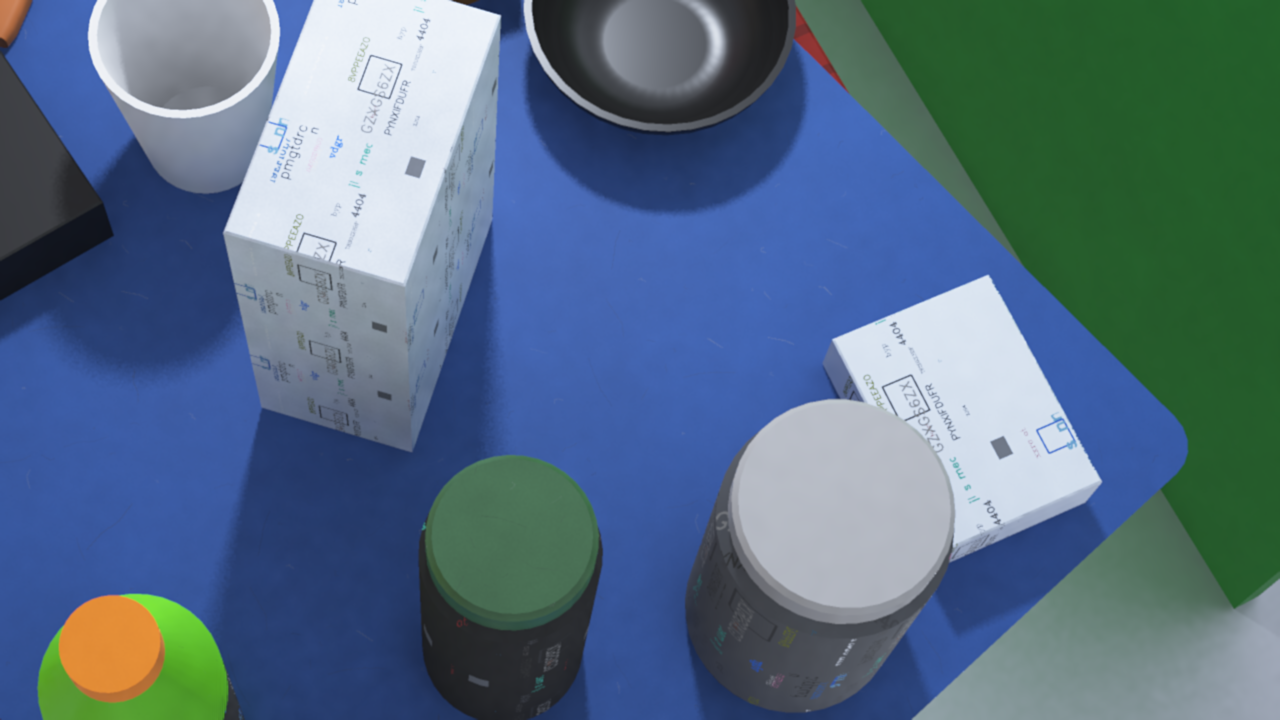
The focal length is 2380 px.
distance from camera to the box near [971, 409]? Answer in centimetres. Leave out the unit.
91
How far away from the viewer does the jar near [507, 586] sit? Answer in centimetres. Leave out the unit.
75
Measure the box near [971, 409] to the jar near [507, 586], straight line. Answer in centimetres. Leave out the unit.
24
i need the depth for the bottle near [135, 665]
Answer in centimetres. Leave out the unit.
71
